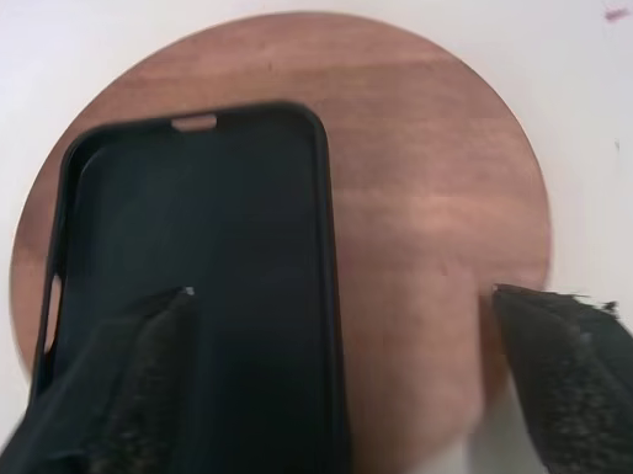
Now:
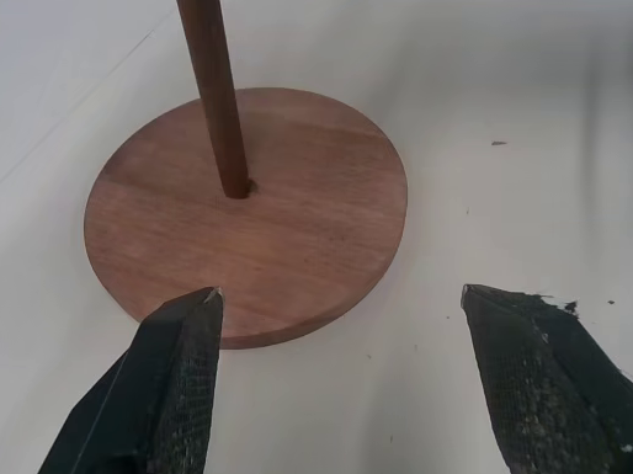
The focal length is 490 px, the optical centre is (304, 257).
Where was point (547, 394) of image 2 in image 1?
on the gripper
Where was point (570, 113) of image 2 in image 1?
out of view
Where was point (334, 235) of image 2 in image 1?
[431, 272]
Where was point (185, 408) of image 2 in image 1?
on the gripper
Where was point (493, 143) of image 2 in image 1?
[601, 28]
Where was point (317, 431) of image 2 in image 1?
out of view
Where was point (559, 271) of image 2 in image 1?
out of view
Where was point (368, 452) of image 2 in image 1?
out of view
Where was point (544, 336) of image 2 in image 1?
on the gripper
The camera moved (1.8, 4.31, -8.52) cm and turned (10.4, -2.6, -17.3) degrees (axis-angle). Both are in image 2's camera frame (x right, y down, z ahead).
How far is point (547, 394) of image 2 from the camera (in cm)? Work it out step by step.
In image 1: it moves with the camera, so can't triangulate
Depth by eye ≈ 7.0 cm
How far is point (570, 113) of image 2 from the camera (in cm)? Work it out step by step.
In image 1: out of view, so can't triangulate
Depth by eye ≈ 24.0 cm
